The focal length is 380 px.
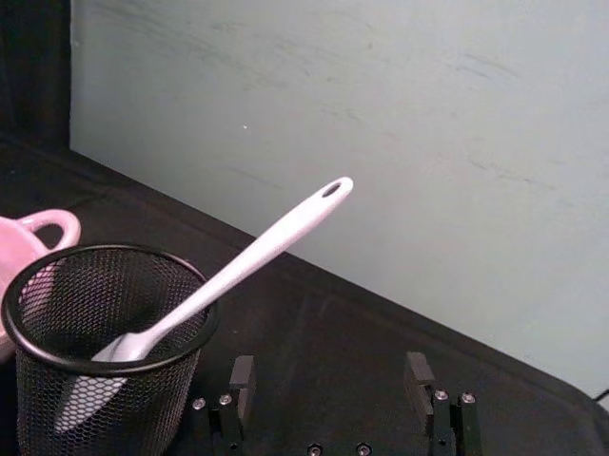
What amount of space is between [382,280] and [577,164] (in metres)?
0.386

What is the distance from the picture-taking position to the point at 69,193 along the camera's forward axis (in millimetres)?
413

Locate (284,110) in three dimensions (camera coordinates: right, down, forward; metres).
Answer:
(-0.036, -0.219, 0.696)

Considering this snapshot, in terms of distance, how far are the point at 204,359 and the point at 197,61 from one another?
611 millimetres

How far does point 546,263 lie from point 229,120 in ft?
2.096

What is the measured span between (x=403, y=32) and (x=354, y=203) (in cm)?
30.1

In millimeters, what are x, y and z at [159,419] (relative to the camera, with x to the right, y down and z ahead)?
(-71, 94, 183)

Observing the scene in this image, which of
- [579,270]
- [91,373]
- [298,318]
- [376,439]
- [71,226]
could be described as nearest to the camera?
[91,373]

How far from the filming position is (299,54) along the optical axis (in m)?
0.653

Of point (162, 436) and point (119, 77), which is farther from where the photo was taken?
point (119, 77)

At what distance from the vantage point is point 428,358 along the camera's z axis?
364 millimetres

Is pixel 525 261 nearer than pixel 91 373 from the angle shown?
No

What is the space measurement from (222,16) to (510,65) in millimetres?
491

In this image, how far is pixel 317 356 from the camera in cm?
32.4

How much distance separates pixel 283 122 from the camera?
2.315ft

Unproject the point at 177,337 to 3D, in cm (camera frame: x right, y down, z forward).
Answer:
(-7.1, 6.2, 21.0)

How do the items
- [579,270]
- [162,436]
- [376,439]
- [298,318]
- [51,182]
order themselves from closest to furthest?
1. [162,436]
2. [376,439]
3. [298,318]
4. [51,182]
5. [579,270]

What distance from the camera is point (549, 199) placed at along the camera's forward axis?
2.012ft

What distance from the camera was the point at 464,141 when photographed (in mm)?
622

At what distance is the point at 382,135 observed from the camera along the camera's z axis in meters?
0.660

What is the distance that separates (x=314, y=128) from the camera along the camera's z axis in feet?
2.270

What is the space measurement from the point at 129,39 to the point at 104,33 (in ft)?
0.203

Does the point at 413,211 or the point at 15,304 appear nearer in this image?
the point at 15,304
